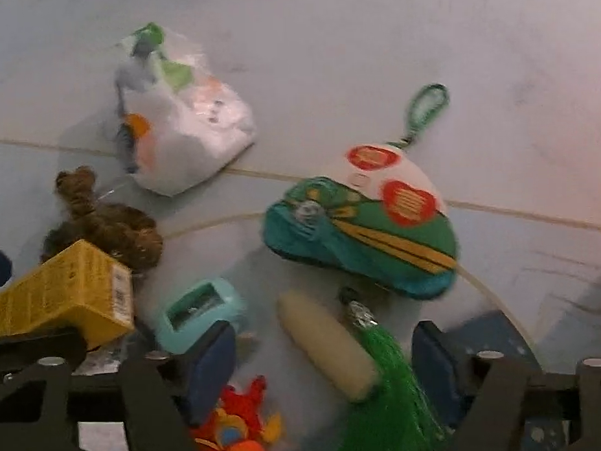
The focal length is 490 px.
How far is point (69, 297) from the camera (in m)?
0.163
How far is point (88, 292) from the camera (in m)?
0.168
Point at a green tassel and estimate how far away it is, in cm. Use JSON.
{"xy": [394, 428], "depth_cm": 16.8}
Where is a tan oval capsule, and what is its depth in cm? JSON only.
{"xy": [322, 337], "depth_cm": 17.8}
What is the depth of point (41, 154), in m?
0.291
